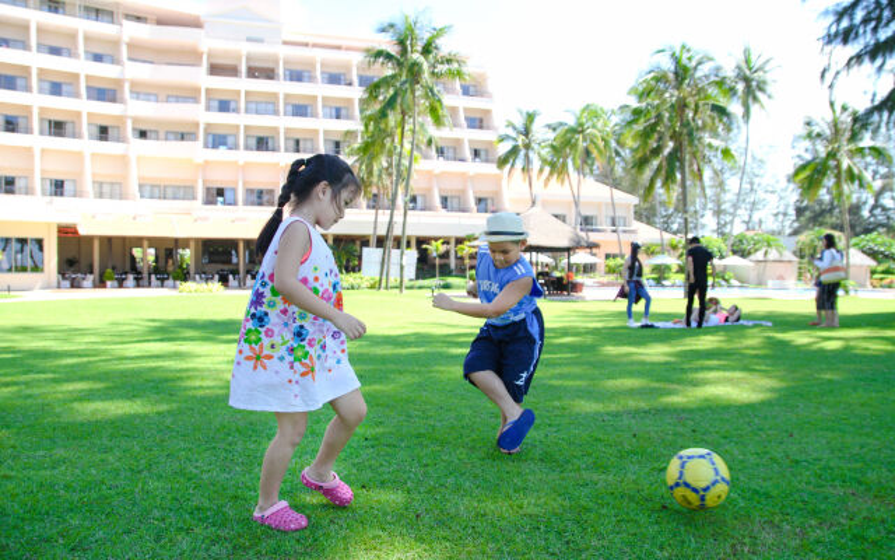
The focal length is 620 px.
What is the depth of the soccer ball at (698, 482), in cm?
302.1
